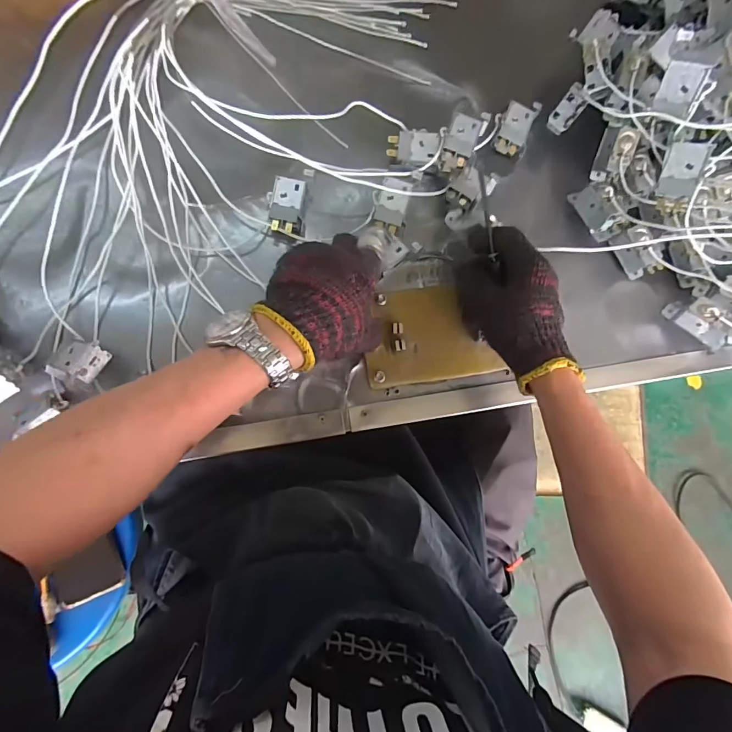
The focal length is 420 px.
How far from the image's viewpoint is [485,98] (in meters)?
0.486

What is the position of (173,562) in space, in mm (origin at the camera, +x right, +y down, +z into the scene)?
(-192, 197, 417)

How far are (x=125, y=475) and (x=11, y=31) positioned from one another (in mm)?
502

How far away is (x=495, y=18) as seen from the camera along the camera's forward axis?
0.499m

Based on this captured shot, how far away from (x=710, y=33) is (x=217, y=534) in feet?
2.158

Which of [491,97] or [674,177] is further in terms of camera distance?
[491,97]

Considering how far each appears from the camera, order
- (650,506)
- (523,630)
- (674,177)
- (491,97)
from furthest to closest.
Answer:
(523,630)
(491,97)
(674,177)
(650,506)

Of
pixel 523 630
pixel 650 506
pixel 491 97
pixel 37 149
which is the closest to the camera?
pixel 650 506

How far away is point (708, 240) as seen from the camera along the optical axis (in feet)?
1.455

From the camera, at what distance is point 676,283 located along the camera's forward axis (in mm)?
483

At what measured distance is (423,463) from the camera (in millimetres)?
528

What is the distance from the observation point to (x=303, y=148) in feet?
1.420

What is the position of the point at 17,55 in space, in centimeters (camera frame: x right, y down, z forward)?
(-36.2, -32.2, 43.2)

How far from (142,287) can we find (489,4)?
0.524 meters

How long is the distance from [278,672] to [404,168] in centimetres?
44.2

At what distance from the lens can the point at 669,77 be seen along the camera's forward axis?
1.146 ft

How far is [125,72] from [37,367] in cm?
29.7

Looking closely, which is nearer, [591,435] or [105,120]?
[591,435]

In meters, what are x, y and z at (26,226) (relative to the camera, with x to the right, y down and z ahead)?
(-0.340, -0.140, 0.418)

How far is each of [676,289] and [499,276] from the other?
255 mm

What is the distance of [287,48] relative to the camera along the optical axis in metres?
0.448

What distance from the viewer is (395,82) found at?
0.479 metres

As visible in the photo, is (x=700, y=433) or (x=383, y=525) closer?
(x=383, y=525)
